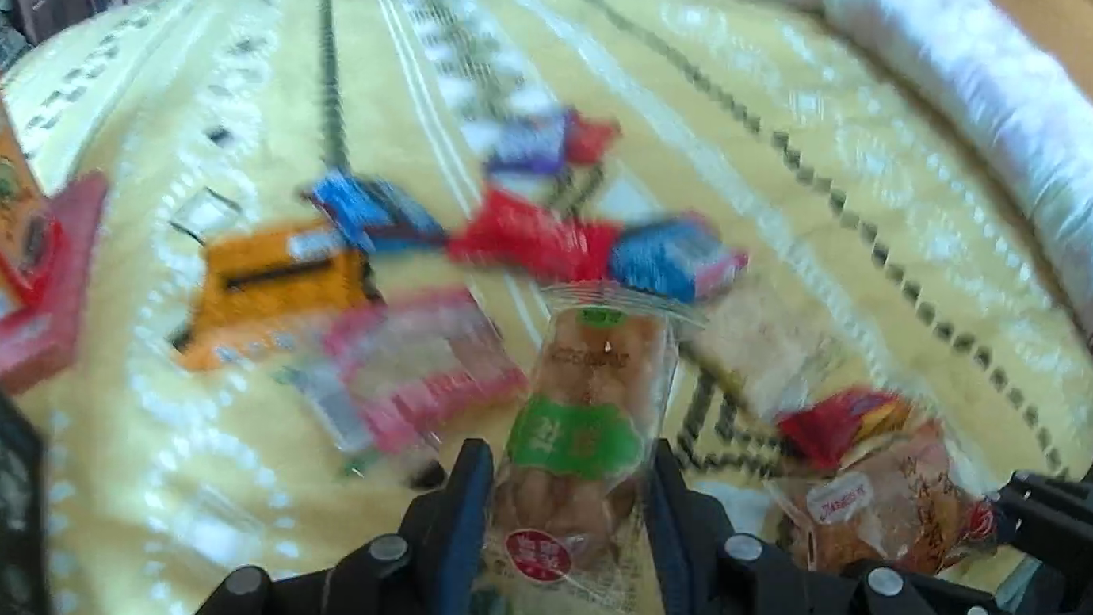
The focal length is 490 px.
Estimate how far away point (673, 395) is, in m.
0.208
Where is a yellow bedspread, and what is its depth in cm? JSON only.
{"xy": [757, 123], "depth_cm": 36.8}
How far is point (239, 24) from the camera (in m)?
0.410
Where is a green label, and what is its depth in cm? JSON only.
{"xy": [590, 441], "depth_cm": 10.2}
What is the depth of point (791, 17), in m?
0.491
